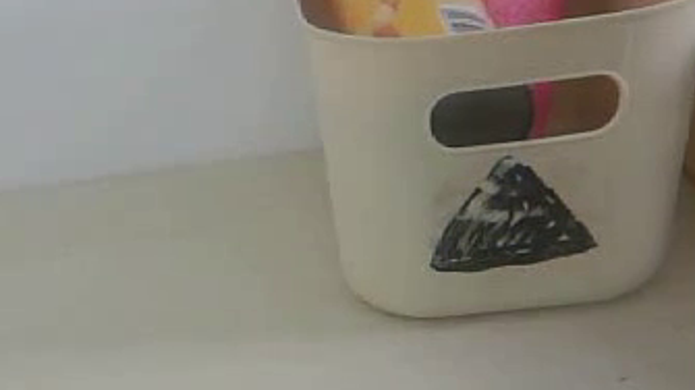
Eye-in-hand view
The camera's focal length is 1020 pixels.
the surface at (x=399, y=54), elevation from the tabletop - 13.8 cm
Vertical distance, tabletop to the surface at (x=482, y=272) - 2.9 cm
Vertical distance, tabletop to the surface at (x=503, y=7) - 11.8 cm
